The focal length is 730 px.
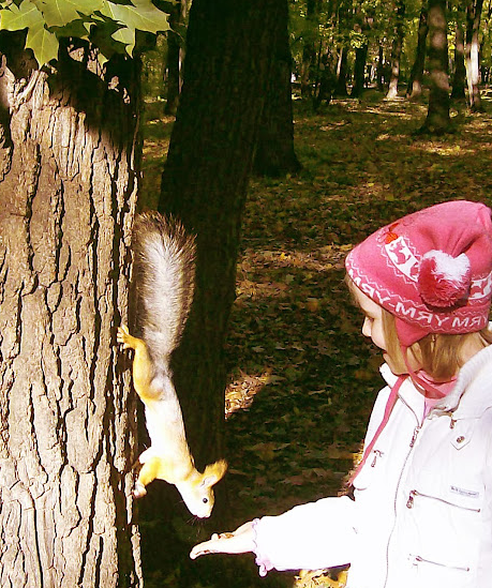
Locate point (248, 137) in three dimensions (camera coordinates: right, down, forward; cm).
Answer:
(1, -72, 332)

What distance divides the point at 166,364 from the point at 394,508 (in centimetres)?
88

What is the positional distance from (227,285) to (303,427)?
1.58 m

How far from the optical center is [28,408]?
71.0 inches

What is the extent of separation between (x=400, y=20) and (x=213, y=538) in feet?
68.4

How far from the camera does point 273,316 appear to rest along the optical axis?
248 inches

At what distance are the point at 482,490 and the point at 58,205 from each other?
118 cm

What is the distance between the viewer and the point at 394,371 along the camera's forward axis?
189cm

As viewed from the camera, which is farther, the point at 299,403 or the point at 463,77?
the point at 463,77

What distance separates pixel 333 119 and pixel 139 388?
58.6ft

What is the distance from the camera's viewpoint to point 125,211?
75.4 inches

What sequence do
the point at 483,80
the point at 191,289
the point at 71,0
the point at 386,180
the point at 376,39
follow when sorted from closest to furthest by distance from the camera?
1. the point at 71,0
2. the point at 191,289
3. the point at 386,180
4. the point at 376,39
5. the point at 483,80

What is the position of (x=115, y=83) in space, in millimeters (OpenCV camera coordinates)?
(-321, -519, 1784)

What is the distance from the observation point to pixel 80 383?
6.10 feet

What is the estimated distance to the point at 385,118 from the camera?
1953cm

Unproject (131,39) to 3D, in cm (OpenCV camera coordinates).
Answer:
(-25, -56, 159)

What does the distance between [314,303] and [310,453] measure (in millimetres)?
2254

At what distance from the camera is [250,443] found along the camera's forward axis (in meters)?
4.49

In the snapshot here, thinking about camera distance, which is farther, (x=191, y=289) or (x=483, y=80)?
(x=483, y=80)

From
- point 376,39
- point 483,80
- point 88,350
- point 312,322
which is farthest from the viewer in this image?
point 483,80

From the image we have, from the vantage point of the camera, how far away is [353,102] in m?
24.7

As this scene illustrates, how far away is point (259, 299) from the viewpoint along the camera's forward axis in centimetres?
665

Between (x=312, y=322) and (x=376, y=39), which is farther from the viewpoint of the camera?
(x=376, y=39)
